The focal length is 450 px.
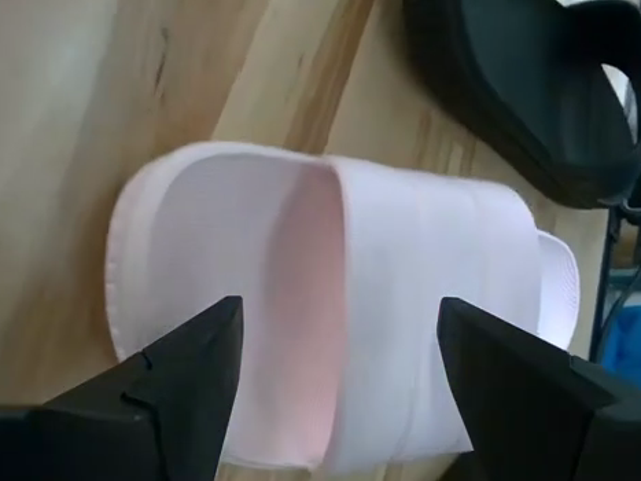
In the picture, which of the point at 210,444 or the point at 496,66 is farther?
the point at 496,66

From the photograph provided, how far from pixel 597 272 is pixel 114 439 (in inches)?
16.53

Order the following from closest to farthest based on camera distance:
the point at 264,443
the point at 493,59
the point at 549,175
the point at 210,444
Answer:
the point at 210,444 < the point at 264,443 < the point at 493,59 < the point at 549,175

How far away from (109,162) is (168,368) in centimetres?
7.9

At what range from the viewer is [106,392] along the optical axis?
2.34 inches

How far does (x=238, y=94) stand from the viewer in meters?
0.151

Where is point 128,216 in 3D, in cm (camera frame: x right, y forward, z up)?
(-5.3, 12.2, 0.7)

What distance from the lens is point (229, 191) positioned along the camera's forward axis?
14.1cm

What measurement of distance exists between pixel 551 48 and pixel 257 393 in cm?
24.6

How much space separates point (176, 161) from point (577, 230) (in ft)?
1.080

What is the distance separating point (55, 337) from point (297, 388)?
0.254 feet

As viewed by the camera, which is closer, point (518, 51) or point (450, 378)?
point (450, 378)

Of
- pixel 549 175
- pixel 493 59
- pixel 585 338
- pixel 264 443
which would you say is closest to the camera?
pixel 264 443

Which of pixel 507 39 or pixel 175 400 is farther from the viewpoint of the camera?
pixel 507 39

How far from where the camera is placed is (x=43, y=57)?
0.376ft

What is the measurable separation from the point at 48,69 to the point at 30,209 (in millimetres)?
38

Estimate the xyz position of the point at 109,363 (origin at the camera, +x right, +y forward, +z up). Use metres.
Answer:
(-0.060, 0.124, -0.035)

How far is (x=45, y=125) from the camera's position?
115 mm

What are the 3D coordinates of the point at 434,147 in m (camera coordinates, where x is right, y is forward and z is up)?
(0.057, 0.225, 0.046)

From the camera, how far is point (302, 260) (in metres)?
0.157

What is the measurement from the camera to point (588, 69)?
0.285 metres

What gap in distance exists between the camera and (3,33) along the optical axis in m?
0.108

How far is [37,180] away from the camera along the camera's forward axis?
0.113 m
